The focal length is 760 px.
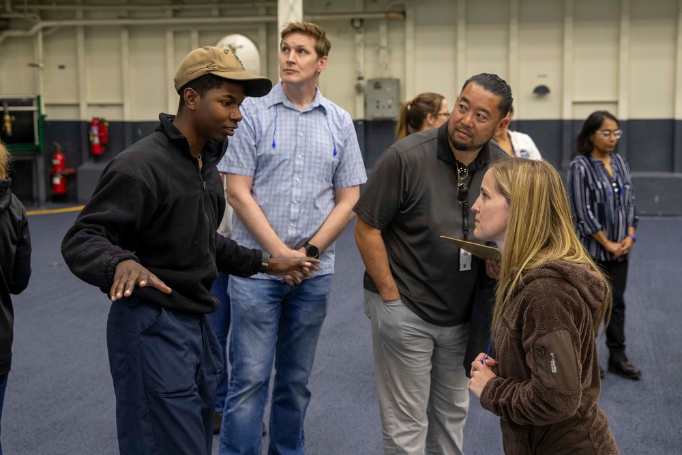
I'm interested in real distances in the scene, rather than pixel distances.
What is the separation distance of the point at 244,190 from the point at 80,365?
2.33m

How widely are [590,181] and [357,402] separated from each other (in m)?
1.88

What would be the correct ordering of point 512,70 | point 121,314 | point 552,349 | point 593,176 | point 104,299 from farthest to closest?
point 512,70, point 104,299, point 593,176, point 121,314, point 552,349

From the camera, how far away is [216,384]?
7.70 ft

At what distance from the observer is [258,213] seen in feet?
9.88

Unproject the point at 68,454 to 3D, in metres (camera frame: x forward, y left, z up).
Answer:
(3.49, 1.26, -1.05)

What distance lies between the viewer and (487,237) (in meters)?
2.10

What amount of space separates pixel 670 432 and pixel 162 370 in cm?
274

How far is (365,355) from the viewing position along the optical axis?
502 cm

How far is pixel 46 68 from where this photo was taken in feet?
44.8

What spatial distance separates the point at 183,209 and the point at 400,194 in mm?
867

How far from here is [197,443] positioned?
2.17 metres

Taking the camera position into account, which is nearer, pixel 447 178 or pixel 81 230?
pixel 81 230

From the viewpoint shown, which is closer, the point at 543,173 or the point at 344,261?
the point at 543,173

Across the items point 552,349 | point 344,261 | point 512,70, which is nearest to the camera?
point 552,349

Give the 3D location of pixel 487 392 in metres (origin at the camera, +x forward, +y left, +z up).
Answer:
(1.97, -0.38, -0.43)

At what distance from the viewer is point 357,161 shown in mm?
3268

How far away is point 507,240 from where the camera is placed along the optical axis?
1980 mm

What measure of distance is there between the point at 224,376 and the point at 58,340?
6.97 ft

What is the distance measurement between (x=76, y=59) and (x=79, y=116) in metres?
1.00

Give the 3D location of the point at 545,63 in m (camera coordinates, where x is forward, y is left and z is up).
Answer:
(12.00, -3.23, 2.59)

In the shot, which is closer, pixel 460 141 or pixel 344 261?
pixel 460 141

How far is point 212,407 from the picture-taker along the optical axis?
2.33 meters
